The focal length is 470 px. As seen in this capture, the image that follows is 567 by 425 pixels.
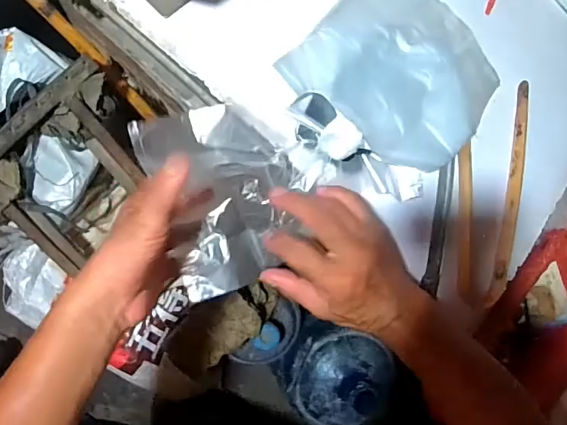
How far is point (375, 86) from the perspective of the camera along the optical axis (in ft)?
1.584

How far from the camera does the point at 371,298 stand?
392 mm

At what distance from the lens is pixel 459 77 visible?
50.4 centimetres

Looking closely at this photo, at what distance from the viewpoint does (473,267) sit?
1.662 feet

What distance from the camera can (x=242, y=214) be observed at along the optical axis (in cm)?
44.6

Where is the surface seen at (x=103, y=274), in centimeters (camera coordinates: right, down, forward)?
(-12.7, 4.6, 31.7)

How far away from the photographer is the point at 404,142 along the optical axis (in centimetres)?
48.5

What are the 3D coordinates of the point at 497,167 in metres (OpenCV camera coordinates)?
(0.262, -0.050, 0.528)

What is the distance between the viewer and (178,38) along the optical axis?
18.06 inches

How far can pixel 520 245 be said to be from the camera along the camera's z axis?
54.2 centimetres

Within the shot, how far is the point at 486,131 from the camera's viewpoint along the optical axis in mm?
521

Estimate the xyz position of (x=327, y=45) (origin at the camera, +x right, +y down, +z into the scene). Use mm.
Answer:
(52, -175, 478)
